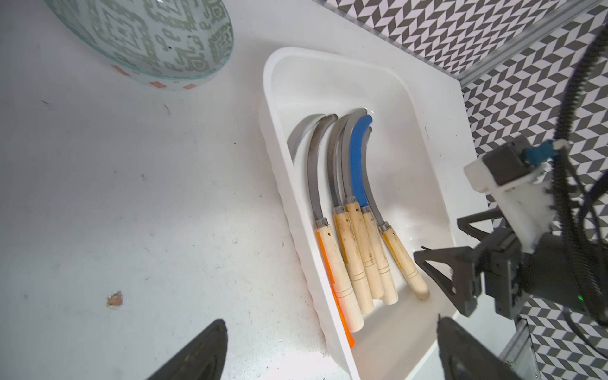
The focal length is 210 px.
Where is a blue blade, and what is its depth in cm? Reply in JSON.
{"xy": [362, 125], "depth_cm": 35.5}
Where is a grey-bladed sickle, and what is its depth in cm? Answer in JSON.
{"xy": [305, 125], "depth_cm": 30.6}
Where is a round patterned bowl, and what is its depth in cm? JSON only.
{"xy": [165, 41], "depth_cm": 20.6}
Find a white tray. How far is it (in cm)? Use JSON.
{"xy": [313, 82], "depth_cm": 29.0}
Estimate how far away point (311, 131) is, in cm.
31.4
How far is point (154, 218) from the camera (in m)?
0.191
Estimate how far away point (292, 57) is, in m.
0.230
